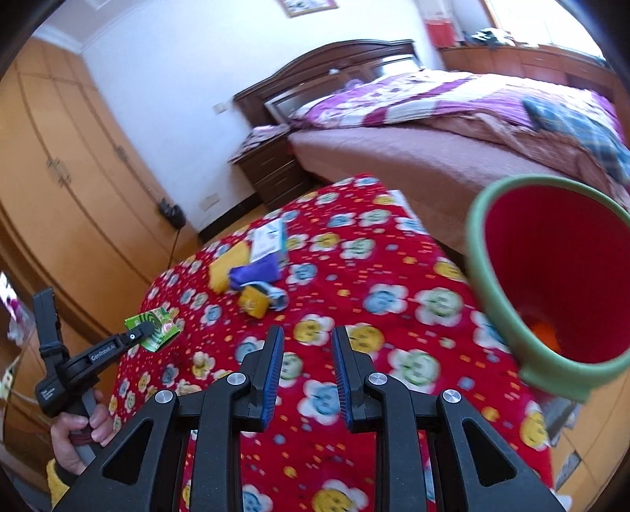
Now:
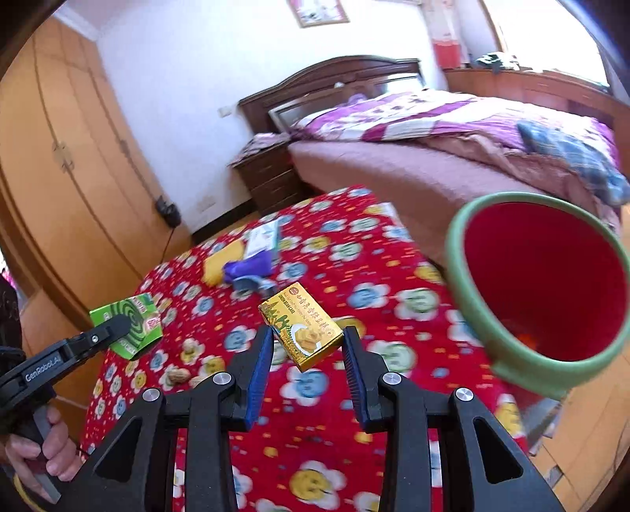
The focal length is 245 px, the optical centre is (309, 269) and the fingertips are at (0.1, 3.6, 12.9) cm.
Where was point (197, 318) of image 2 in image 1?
[205, 329]
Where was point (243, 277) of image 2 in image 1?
[250, 283]
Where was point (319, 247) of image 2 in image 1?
[328, 245]
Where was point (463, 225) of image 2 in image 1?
[483, 213]
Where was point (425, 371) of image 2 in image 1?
[450, 382]
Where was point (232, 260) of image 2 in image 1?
[237, 265]
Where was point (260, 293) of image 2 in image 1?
[269, 301]
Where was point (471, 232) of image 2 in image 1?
[491, 219]
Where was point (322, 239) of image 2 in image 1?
[331, 236]
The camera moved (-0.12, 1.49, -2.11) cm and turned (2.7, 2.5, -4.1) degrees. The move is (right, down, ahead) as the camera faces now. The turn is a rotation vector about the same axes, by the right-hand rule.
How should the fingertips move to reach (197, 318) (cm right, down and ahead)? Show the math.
In image 1: (205, 329)
Lens distortion: small
Without the rotation = (205, 329) rotated by (-2.7, -2.5, 4.1) degrees = (186, 334)
Parallax in y = 334 − 318 = 16 px
Pixels from centre = 334 − 269 = 65 px
Depth = (focal length × move down − pixels from centre × move ahead) / parallax = (245 × 1.49 − 65 × (-2.11)) / 16 = (365.05 − (-137.15)) / 16 = 502.2 / 16 = 31.4 cm
Right of the camera ≈ -15.9 cm
Down from the camera ≈ 7.0 cm
From the fingertips = (right, down, depth) − fingertips = (-15.9, 7.0, 31.4) − (0.1, 3.6, 12.9) = (-16.0, 3.4, 18.5) cm
If I closed now, would that point be between the fingertips? no
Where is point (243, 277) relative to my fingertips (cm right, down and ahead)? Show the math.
In image 1: (250, 283)
Lens distortion: small
Without the rotation = (250, 283) rotated by (-2.7, -2.5, 4.1) degrees = (237, 290)
Parallax in y = 290 − 277 = 13 px
Pixels from centre = 290 − 269 = 21 px
Depth = (focal length × move down − pixels from centre × move ahead) / parallax = (245 × 1.49 − 21 × (-2.11)) / 13 = (365.05 − (-44.31)) / 13 = 409.36 / 13 = 31.5 cm
Right of the camera ≈ -8.8 cm
Down from the camera ≈ 1.1 cm
From the fingertips = (right, down, depth) − fingertips = (-8.8, 1.1, 31.5) − (0.1, 3.6, 12.9) = (-8.9, -2.5, 18.6) cm
If I closed now, would that point be between the fingertips? no
